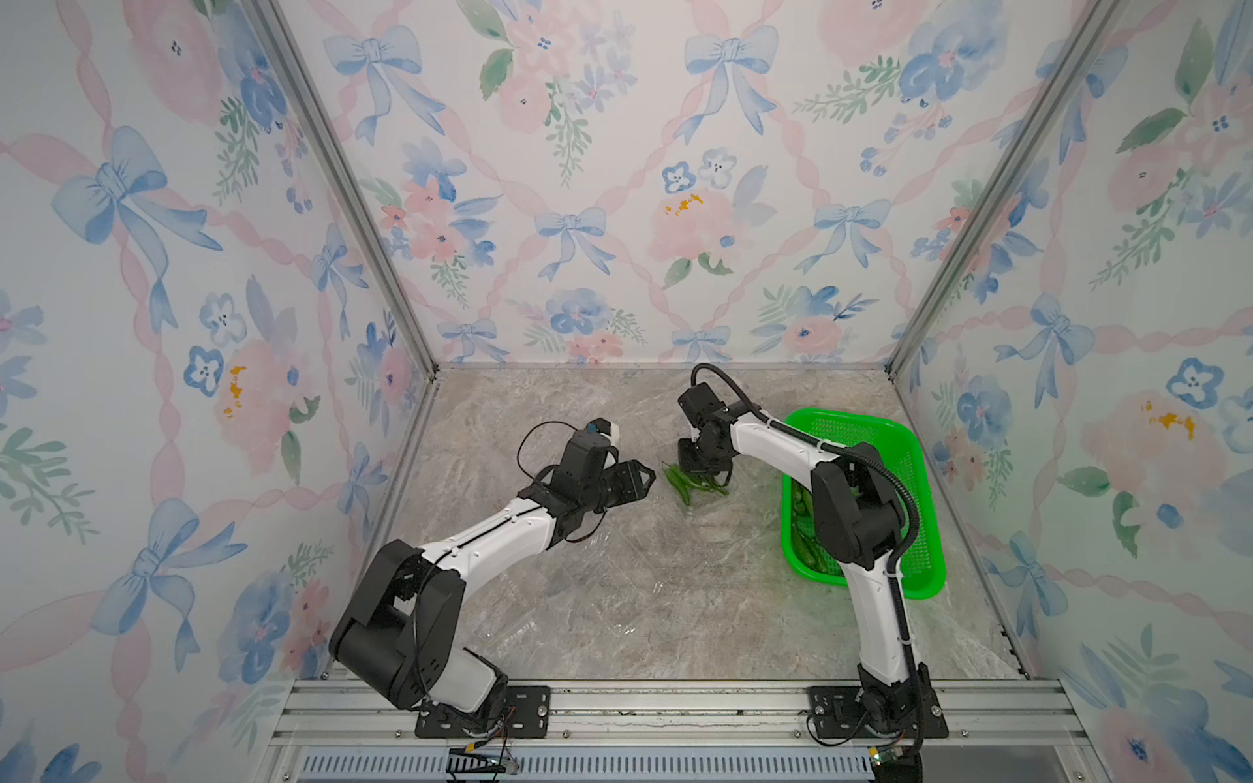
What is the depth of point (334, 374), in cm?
88.2
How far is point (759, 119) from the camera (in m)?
0.835
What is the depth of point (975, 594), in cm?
88.4
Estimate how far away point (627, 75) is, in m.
0.785
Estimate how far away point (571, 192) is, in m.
0.928
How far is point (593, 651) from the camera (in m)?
0.816
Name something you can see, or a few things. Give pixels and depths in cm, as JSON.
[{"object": "left aluminium corner post", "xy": [295, 53], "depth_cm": 74.0}, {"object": "aluminium front rail frame", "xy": [586, 718], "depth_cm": 76.4}]
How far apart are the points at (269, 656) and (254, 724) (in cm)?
9.0
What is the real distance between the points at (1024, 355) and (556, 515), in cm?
85.8
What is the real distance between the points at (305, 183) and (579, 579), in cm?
82.0
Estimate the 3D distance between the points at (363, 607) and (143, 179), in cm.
51.3
